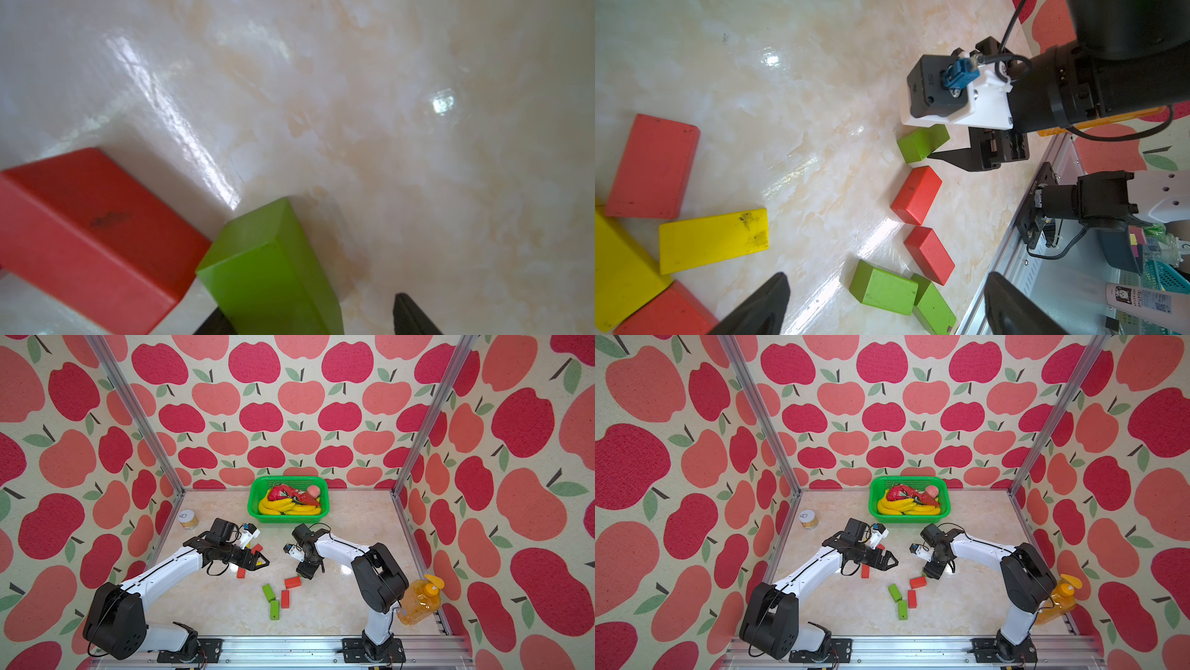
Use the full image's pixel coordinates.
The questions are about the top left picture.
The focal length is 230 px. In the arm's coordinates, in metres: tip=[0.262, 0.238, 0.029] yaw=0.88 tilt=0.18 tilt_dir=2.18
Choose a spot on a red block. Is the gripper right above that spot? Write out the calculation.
Red block: at (88, 237)
Spot straight below the gripper: (315, 309)
Offset right in the picture ≈ -0.072 m
Offset up in the picture ≈ 0.037 m
Picture right, in the arm's axes = (cos(yaw), sin(yaw)) = (cos(0.88), sin(0.88)) = (0.637, 0.771)
Picture up, in the arm's axes = (-sin(yaw), cos(yaw)) = (-0.771, 0.637)
Move = offset right · picture right + offset up · picture up = -0.072 · (0.637, 0.771) + 0.037 · (-0.771, 0.637) = (-0.074, -0.032) m
Goal = tip + move = (0.262, 0.238) + (-0.074, -0.032) = (0.188, 0.206) m
Distance to move = √((-0.074)² + (-0.032)²) = 0.081 m
Lined up (within 0.02 m)? 0.081 ≥ 0.02, so no
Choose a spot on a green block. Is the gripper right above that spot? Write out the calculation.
Green block: at (266, 285)
Spot straight below the gripper: (315, 309)
Offset right in the picture ≈ -0.017 m
Offset up in the picture ≈ 0.021 m
Picture right, in the arm's axes = (cos(yaw), sin(yaw)) = (cos(0.88), sin(0.88)) = (0.637, 0.771)
Picture up, in the arm's axes = (-sin(yaw), cos(yaw)) = (-0.771, 0.637)
Move = offset right · picture right + offset up · picture up = -0.017 · (0.637, 0.771) + 0.021 · (-0.771, 0.637) = (-0.027, 0.000) m
Goal = tip + move = (0.262, 0.238) + (-0.027, 0.000) = (0.235, 0.238) m
Distance to move = √((-0.027)² + 0.000²) = 0.027 m
Lined up (within 0.02 m)? 0.027 ≥ 0.02, so no
